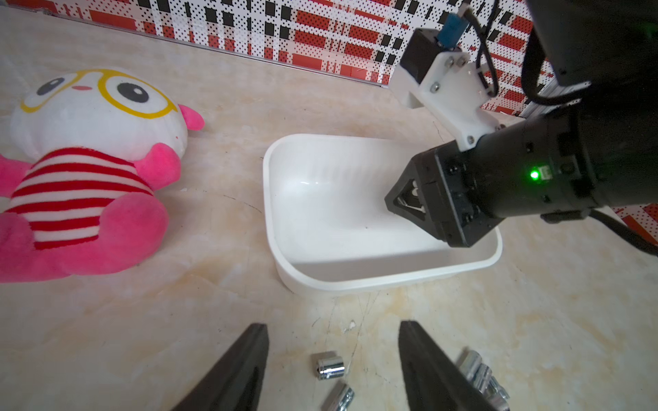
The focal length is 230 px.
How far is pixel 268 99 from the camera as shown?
0.40 metres

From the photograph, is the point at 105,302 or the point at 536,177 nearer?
the point at 536,177

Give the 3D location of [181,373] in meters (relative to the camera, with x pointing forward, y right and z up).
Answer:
(0.169, -0.110, -0.117)

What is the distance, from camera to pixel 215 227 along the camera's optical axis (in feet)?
0.78

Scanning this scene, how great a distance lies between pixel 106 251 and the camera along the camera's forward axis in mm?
157

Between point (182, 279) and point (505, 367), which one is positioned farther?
point (505, 367)

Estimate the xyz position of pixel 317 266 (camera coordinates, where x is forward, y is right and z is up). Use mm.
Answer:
(240, -15, -63)

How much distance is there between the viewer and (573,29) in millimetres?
98

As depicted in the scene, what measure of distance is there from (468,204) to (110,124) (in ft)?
0.90

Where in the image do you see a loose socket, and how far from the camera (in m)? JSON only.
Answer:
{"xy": [331, 367], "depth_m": 0.187}

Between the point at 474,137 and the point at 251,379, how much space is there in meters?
0.18

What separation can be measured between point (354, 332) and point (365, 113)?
365 millimetres

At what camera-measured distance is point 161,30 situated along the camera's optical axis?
45.3cm

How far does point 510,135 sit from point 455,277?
0.19m

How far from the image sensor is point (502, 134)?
0.15 m

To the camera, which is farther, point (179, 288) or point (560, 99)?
point (179, 288)

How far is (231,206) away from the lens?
0.836 feet

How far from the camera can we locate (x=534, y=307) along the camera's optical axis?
29.0 centimetres
